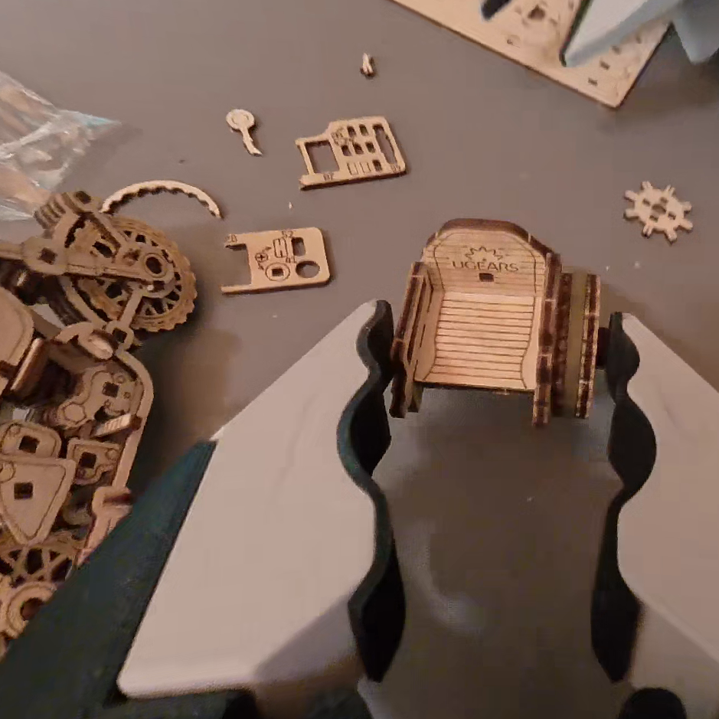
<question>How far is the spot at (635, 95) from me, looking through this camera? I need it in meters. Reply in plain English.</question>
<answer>It's roughly 0.254 meters from the lens.</answer>
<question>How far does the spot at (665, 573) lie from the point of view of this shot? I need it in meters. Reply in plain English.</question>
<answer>Maybe 0.066 meters.</answer>
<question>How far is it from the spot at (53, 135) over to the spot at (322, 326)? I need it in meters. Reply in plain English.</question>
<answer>It comes to 0.110 meters.</answer>
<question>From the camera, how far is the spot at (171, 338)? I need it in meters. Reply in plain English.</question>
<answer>Estimated at 0.198 meters.</answer>
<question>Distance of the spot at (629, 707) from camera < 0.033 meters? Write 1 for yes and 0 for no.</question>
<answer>0</answer>
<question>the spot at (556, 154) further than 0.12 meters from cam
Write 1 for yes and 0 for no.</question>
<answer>1</answer>
